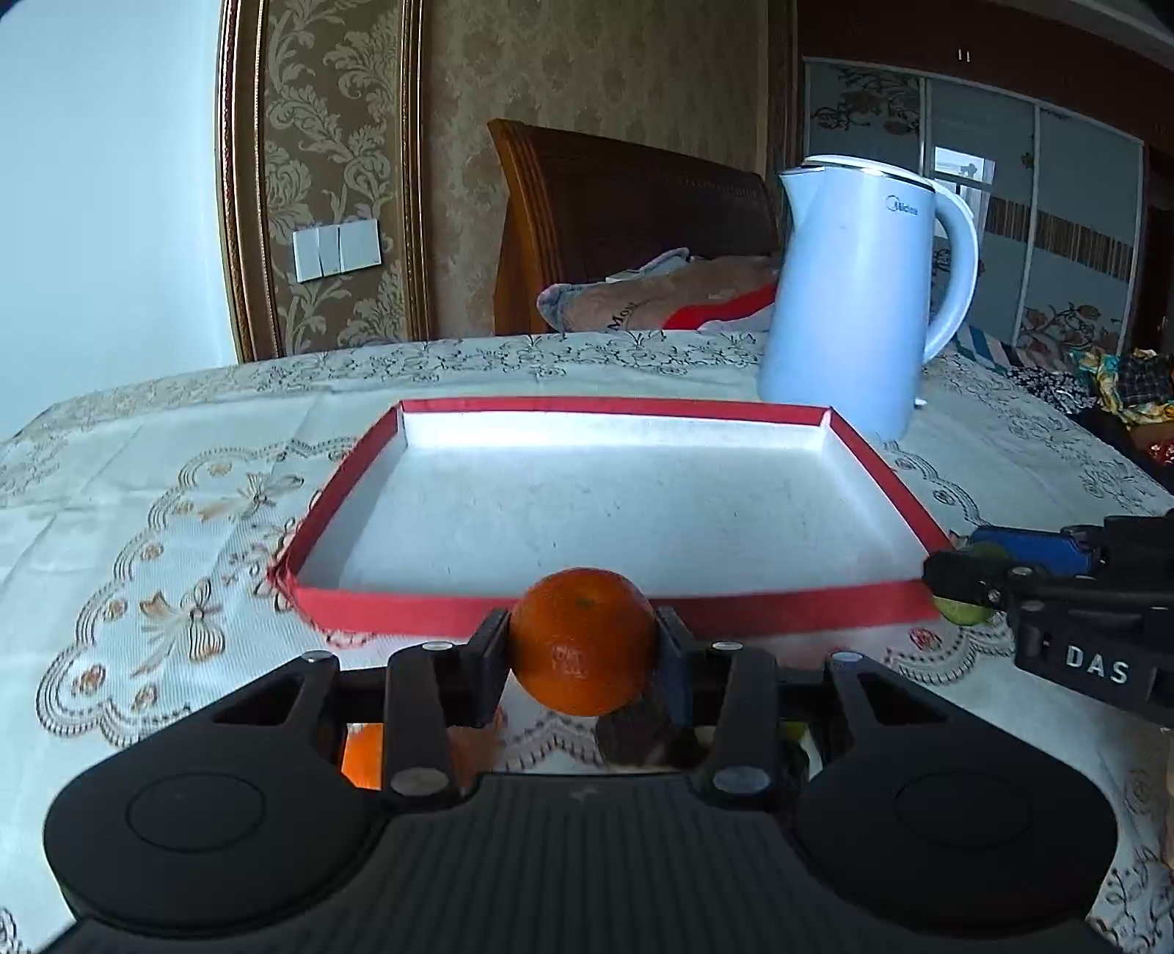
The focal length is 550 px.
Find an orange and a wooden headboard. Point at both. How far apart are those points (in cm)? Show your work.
Orange: at (580, 627), depth ≈ 13.0 cm
Wooden headboard: at (593, 210), depth ≈ 129.6 cm
Gap across the image ≈ 75.4 cm
Depth gap = 129.6 - 13.0 = 116.6 cm
Straight-line distance = sqrt(gap across the image^2 + depth gap^2) = sqrt(75.4^2 + 116.6^2) = 138.9 cm
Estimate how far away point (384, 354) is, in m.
0.582
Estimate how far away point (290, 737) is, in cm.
6.3
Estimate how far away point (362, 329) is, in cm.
96.6
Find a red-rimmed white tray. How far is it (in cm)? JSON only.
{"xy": [756, 518], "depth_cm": 31.5}
